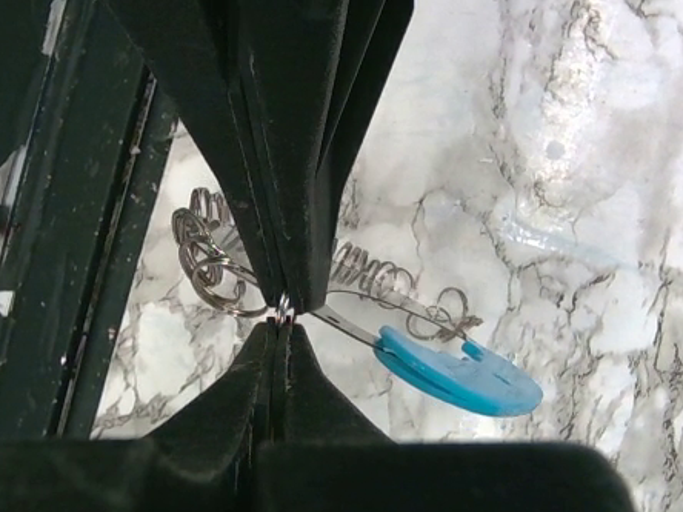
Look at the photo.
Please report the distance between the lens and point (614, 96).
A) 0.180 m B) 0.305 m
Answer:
B
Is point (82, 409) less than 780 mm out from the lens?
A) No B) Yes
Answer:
B
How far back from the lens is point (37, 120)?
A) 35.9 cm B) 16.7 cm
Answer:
A
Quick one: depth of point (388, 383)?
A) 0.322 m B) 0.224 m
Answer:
A
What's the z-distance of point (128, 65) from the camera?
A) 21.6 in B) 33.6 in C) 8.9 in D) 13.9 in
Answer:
D
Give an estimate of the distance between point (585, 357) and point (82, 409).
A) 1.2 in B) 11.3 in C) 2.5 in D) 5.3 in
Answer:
B
